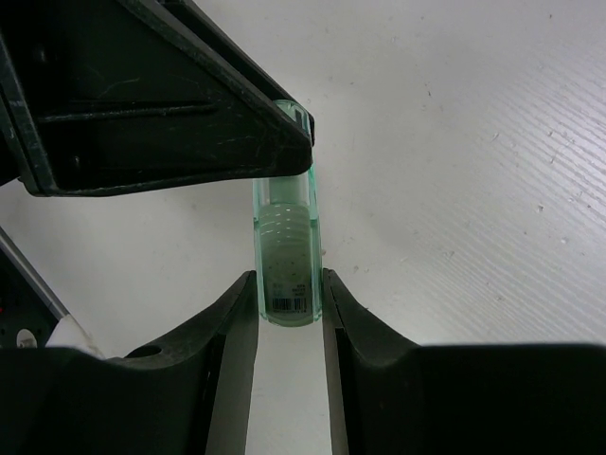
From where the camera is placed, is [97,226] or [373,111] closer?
[373,111]

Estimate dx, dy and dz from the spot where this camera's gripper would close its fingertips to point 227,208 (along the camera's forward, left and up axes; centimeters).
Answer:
(12.1, 5.0, 3.5)

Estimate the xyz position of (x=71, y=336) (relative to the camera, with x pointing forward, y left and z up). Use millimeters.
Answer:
(338, 213, -96)

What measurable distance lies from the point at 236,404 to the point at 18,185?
39.0 centimetres

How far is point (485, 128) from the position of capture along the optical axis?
20.3 cm

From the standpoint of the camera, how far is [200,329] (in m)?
0.088

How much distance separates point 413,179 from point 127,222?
9.07 inches

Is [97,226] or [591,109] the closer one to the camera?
[591,109]

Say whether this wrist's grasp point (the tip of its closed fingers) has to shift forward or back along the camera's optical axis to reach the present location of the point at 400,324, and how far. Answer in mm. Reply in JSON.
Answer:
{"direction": "forward", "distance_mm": 79}

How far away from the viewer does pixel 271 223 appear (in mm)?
141

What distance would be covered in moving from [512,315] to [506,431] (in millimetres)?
202

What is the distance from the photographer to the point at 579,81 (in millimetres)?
185

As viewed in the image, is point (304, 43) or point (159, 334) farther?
point (159, 334)

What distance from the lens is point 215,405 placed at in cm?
6.9

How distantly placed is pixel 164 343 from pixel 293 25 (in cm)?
22.8

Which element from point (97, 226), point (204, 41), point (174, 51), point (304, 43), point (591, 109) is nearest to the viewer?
point (174, 51)

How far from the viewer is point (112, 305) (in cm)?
32.2

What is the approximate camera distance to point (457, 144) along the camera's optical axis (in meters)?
0.209

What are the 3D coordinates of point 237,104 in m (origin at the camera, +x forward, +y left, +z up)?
(0.114, 0.021, 0.038)

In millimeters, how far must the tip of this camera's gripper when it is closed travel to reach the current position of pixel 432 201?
110

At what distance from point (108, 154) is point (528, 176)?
19.8cm

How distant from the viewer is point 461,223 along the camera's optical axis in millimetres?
211

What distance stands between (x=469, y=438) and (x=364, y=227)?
20.6cm

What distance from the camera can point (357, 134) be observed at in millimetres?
231

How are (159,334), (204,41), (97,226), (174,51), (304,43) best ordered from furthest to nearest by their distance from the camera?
(97,226)
(159,334)
(304,43)
(204,41)
(174,51)

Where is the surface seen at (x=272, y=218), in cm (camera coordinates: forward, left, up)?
(14.1, 1.2, 0.4)

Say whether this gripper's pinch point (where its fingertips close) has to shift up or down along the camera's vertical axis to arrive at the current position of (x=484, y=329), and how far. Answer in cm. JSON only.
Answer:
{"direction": "down", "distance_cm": 3.7}
